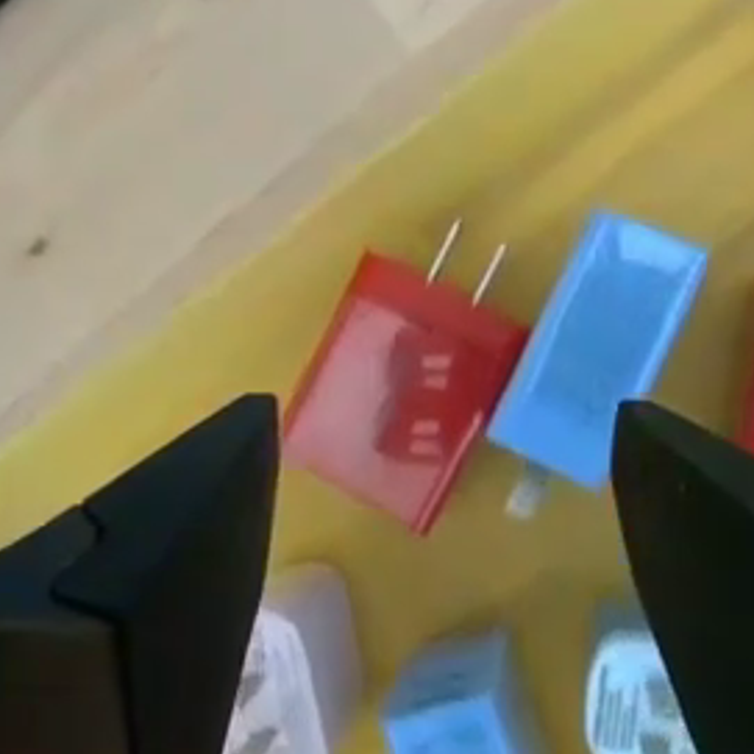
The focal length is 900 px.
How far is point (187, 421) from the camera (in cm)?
26.0
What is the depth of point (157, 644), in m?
0.065
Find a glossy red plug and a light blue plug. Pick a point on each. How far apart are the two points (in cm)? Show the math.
Glossy red plug: at (415, 357), depth ~ 21.5 cm
Light blue plug: at (632, 279), depth ~ 18.8 cm
Difference in the image plane ~ 4.7 cm
Depth difference = 21.5 - 18.8 = 2.7 cm
Total distance = sqrt(difference in the image plane**2 + depth difference**2) = sqrt(4.7**2 + 2.7**2) = 5.4 cm
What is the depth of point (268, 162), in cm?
25.6
